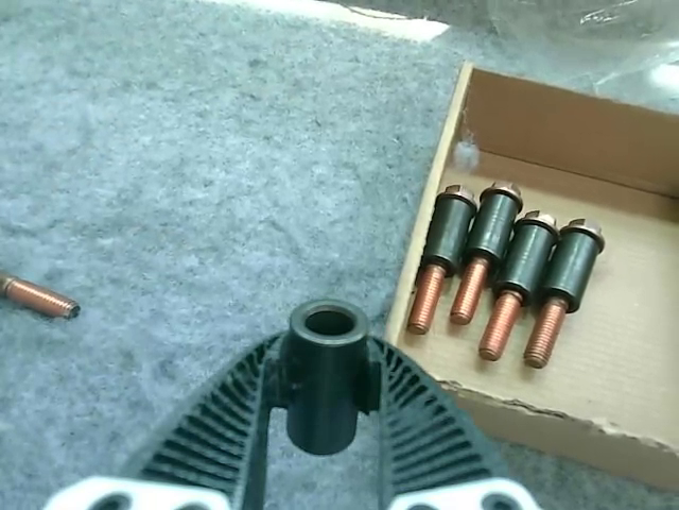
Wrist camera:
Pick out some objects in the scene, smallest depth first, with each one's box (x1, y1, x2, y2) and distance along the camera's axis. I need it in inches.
copper bolt: [524, 298, 569, 369], 7.6 in
cardboard box: [386, 64, 679, 489], 7.6 in
copper bolt: [0, 273, 80, 319], 7.7 in
copper bolt: [478, 291, 523, 361], 7.9 in
copper bolt: [407, 265, 446, 335], 8.1 in
copper bolt: [450, 257, 490, 325], 8.1 in
clear plastic bag: [488, 0, 679, 96], 12.6 in

